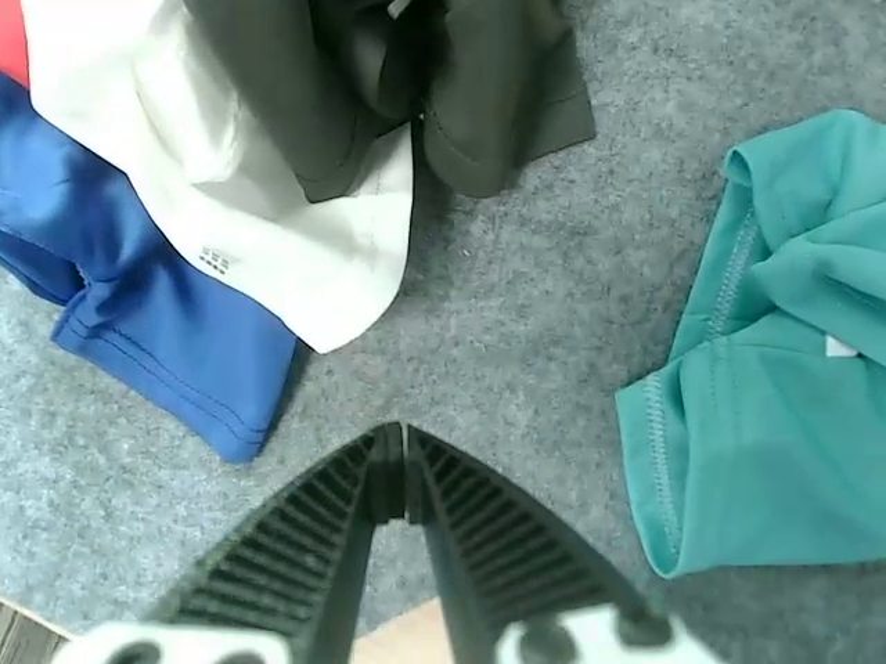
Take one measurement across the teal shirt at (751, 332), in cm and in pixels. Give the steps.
True size ≈ 15.7 cm
Endpoints: (751, 140), (751, 565)
Size in the image = 565 - 140 = 425 px
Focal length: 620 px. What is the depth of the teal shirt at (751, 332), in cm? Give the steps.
Depth = focal length · true size / size in the image = 620 · 15.7 / 425 = 22.9 cm
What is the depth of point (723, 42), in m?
0.247
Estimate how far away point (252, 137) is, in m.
0.188
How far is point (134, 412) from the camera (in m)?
0.268
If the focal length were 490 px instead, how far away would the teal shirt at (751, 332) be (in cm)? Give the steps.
Depth = focal length · true size / size in the image = 490 · 15.7 / 425 = 18.1 cm
